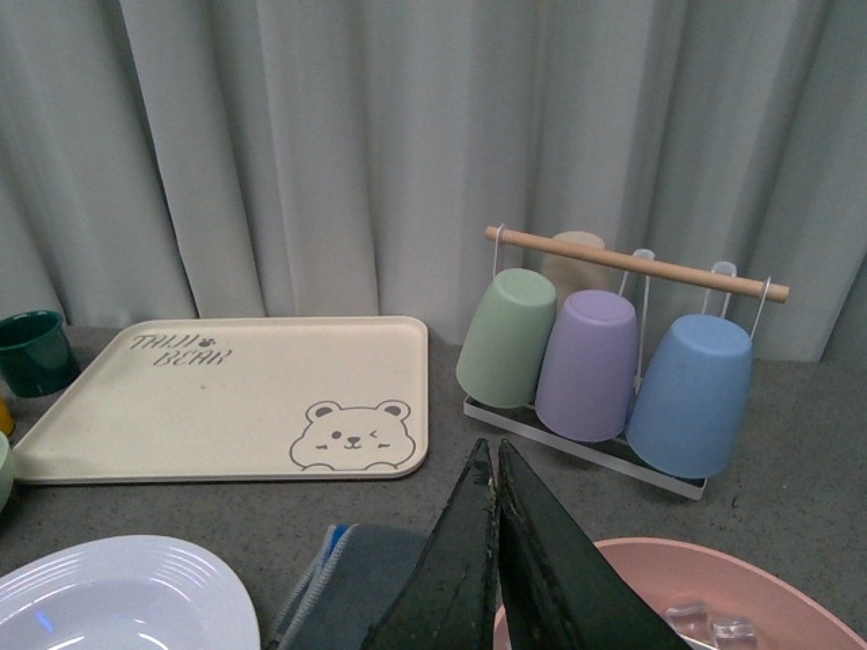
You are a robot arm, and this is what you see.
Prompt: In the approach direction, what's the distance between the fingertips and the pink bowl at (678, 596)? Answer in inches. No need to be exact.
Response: 4 in

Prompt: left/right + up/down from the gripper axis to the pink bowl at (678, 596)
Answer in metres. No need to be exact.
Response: right 0.13 m, down 0.21 m

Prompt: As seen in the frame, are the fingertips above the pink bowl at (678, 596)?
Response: yes

